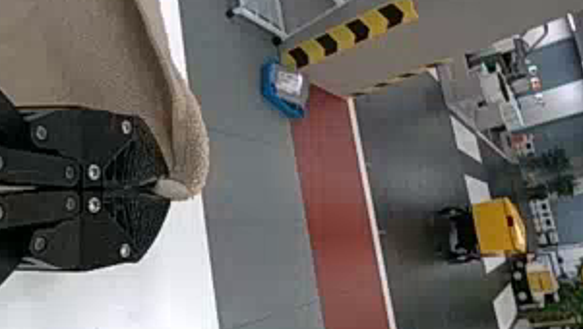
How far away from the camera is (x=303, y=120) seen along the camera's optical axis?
8.226ft

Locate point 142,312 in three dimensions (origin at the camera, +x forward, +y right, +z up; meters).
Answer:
(0.447, -0.159, -0.159)

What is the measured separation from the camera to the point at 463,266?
4879 mm

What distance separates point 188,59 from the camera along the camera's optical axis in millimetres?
1820

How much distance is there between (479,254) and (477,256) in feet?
0.200

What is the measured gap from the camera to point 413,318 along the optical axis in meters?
3.168

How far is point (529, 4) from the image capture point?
214.7 cm

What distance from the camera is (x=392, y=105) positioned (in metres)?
4.029

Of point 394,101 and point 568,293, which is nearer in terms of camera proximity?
point 394,101

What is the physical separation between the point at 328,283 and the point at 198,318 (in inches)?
73.05

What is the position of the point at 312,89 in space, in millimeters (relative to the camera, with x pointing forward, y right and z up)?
(2714, 139, 474)

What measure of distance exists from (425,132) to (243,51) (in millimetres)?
3259

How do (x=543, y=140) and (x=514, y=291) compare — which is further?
(x=543, y=140)

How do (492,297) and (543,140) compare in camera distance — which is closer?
(492,297)

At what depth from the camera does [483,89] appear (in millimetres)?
6699

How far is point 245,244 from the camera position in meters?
1.797

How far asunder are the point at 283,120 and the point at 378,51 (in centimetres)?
68.1
